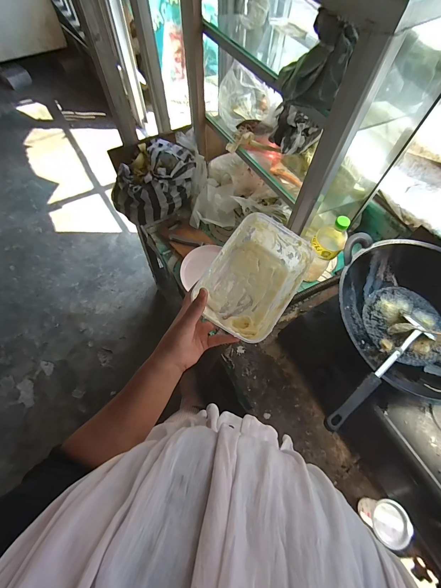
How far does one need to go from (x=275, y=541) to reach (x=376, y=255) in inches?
21.54

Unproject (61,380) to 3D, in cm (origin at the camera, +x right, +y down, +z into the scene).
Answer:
(-84.6, 45.9, 139.5)

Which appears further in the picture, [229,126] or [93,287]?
[93,287]

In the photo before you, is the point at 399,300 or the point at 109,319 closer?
the point at 399,300

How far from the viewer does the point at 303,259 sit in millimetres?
455

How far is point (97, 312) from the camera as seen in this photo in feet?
5.04

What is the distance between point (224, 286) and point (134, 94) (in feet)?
7.66

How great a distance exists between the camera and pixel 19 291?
5.423 feet

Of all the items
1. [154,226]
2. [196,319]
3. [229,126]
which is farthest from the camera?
[154,226]

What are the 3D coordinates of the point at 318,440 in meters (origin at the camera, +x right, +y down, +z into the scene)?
(0.231, 0.344, 0.615)

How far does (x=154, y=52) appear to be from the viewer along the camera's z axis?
0.72m

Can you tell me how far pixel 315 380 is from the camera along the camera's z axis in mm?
611

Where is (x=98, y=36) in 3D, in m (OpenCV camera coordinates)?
(-0.284, -0.597, 0.607)

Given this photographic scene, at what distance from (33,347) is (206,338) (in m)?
1.49

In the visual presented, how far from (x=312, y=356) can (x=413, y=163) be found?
520mm

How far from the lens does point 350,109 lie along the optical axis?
38.8cm

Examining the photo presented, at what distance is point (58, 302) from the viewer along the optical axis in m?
1.59

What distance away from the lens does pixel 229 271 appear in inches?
19.44

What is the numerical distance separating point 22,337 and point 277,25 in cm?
178.6

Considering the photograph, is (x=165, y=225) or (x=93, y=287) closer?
(x=165, y=225)

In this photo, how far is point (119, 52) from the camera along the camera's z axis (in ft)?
6.06

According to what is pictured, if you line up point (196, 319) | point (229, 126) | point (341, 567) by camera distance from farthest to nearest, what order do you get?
1. point (229, 126)
2. point (196, 319)
3. point (341, 567)

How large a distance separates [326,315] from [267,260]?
24.0cm
